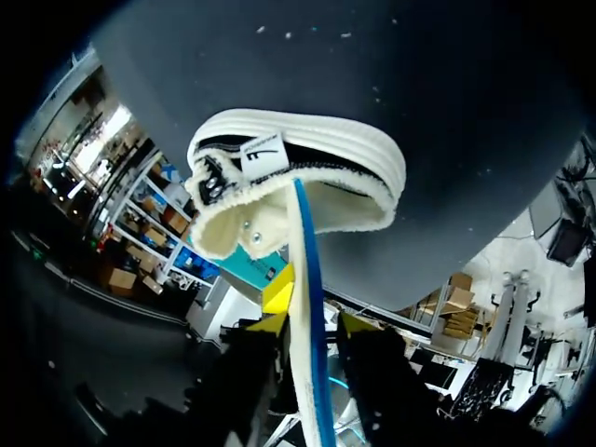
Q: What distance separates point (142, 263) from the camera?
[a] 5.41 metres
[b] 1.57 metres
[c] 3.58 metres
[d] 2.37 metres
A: [d]
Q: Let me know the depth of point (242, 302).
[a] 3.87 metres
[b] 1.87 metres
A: [a]
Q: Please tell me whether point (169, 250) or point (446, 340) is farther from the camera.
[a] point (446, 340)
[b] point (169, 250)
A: [b]
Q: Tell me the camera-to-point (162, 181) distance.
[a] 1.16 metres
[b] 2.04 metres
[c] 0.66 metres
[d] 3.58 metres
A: [b]
